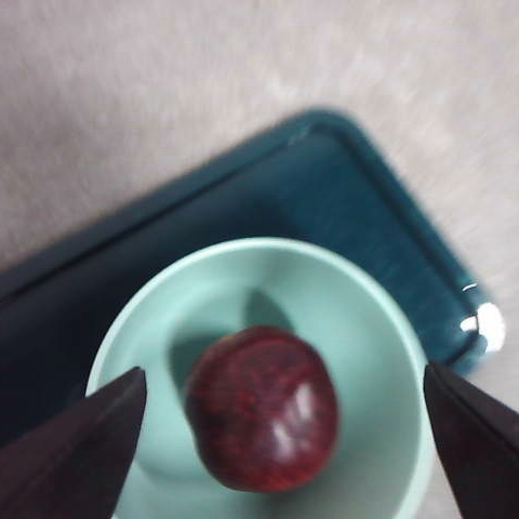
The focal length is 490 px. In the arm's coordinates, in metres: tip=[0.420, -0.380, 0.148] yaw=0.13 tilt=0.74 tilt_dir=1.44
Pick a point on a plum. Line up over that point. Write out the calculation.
Plum: pixel (285, 434)
Where the gripper would land: (256, 395)
Error right in the picture ≈ 0.010 m
Error up in the picture ≈ -0.011 m
Picture right, in the arm's axes = (cos(yaw), sin(yaw)) = (cos(0.13), sin(0.13)) = (0.992, 0.130)
Picture up, in the arm's axes = (-sin(yaw), cos(yaw)) = (-0.130, 0.992)
Move = error right × picture right + error up × picture up = 0.010 × (0.992, 0.130) + (-0.011) × (-0.130, 0.992) = (0.011, -0.010) m
New position = tip + move = (0.420, -0.380) + (0.011, -0.010) = (0.431, -0.390) m
Distance to move = √(0.011² + (-0.010)²) = 0.015 m
Lined up to begin with (within 0.02 m)? 0.015 < 0.02, so yes
